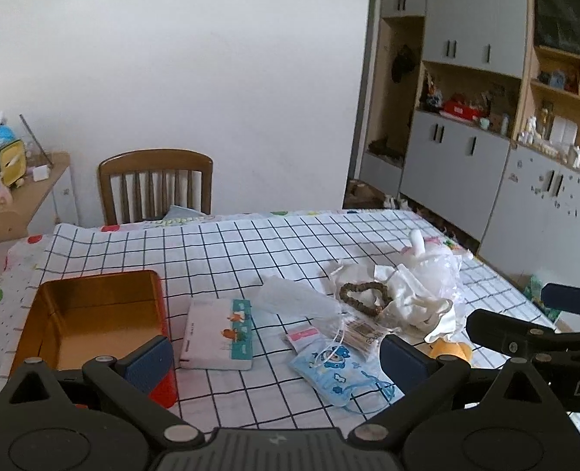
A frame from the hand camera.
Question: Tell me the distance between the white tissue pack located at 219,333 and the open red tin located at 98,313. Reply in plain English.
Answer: Straight line: 19.0 cm.

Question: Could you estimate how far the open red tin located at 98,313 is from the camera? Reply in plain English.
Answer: Roughly 39.6 cm.

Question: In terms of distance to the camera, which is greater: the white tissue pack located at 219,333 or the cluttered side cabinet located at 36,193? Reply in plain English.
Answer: The cluttered side cabinet is more distant.

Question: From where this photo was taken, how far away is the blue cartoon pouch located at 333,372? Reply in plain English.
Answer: It's roughly 35.3 cm from the lens.

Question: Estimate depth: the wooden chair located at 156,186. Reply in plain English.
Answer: 120.2 cm from the camera.

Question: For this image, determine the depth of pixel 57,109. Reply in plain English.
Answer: Roughly 92.7 cm from the viewpoint.

